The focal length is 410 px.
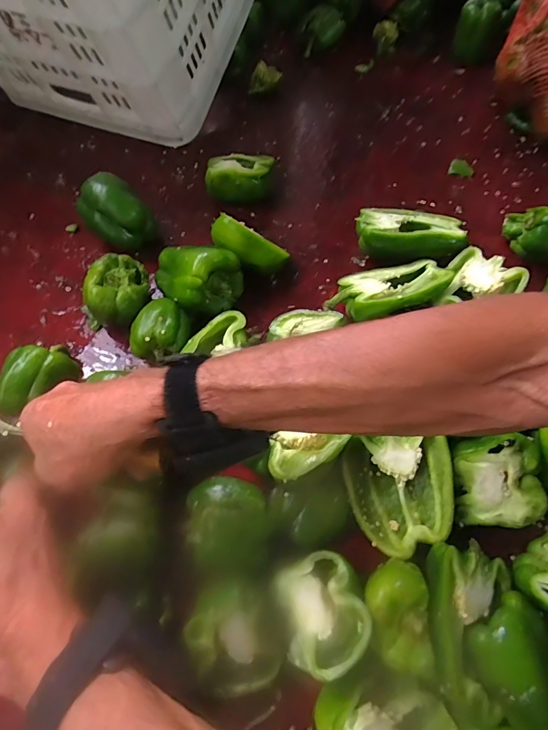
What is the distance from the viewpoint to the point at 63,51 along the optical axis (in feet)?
1.67

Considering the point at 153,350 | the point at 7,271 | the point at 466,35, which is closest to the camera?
the point at 153,350

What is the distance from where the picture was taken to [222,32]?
22.82 inches

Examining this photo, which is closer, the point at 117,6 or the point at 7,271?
the point at 117,6

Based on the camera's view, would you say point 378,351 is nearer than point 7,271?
Yes

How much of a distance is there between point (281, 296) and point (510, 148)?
43.4 cm

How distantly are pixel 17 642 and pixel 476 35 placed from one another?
3.347 ft

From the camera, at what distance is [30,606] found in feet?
0.83

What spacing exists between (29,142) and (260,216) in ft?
1.28

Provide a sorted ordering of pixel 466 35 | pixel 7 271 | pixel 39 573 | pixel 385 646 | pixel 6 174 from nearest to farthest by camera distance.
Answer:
pixel 39 573 < pixel 385 646 < pixel 7 271 < pixel 6 174 < pixel 466 35

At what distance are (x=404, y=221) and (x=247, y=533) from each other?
1.283 ft

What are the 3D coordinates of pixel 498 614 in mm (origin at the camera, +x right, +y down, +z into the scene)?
(166, 185, 305)

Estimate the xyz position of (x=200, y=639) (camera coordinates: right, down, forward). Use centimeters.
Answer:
(-5.6, 20.9, 31.3)

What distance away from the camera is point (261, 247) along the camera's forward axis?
454 mm

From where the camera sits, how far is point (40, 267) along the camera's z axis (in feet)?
1.73

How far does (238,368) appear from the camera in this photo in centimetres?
24.1

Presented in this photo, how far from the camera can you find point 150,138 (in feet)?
2.03

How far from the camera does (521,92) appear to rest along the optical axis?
580 mm

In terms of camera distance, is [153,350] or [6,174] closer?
[153,350]

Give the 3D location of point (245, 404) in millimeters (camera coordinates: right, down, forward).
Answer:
(-16, 23, 238)

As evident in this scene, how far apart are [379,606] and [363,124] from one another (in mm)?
631

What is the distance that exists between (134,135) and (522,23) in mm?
585

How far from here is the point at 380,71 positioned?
0.70 meters
